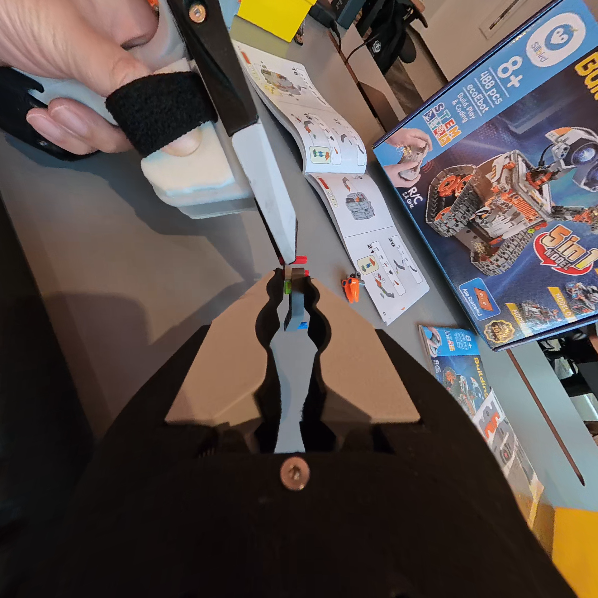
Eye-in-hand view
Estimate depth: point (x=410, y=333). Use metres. 0.281
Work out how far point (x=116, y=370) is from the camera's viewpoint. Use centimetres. 12.6
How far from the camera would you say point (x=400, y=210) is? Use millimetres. 376
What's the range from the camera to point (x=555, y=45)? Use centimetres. 25.9
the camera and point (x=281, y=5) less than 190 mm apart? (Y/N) N
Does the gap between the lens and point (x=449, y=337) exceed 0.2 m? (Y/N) Y
